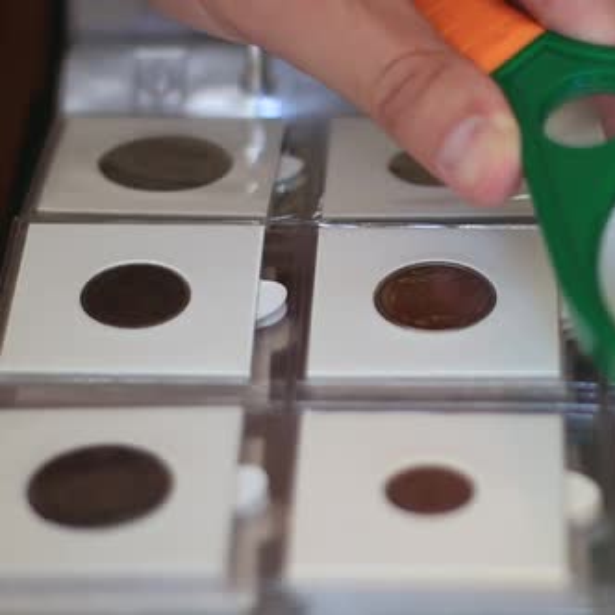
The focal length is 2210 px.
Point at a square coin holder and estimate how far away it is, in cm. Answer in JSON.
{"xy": [430, 508], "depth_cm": 40.1}
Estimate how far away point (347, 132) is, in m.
0.479
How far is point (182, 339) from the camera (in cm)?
42.8
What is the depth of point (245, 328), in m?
0.431
